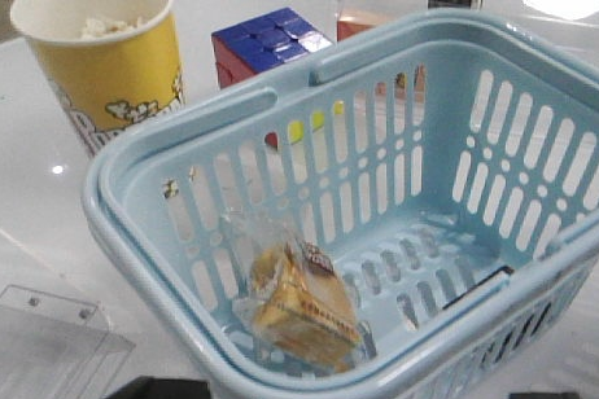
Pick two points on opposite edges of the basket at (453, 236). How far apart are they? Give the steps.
Real span: about 25.6 cm
Edges: (294, 63), (517, 351)
Span in the image = sqrt((517 - 294)^2 + (351 - 63)^2) = 364 px
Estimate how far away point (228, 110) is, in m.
0.393
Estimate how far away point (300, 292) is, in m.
0.431
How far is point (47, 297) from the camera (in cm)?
52.8
